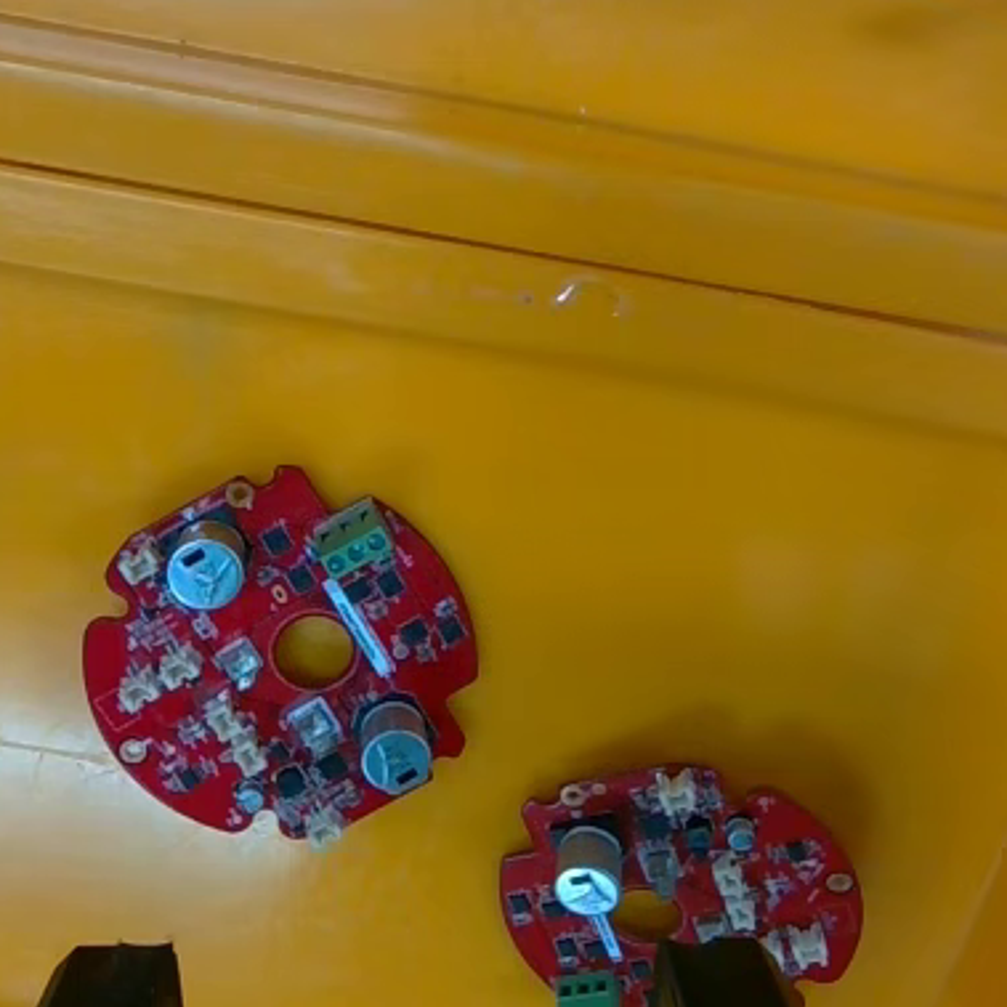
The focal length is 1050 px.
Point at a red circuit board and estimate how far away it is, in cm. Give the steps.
Pixel: (171, 700)
Opposite edges: (119, 758), (436, 558)
Apparent size = √((436 - 119)² + (758 - 558)²) = 375 px
True size ≈ 9.1 cm
Depth = focal length · true size / apparent size = 1050 · 9.1 / 375 = 25.5 cm
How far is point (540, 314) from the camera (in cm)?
16.3
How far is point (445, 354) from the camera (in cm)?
23.1
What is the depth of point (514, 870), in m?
0.27
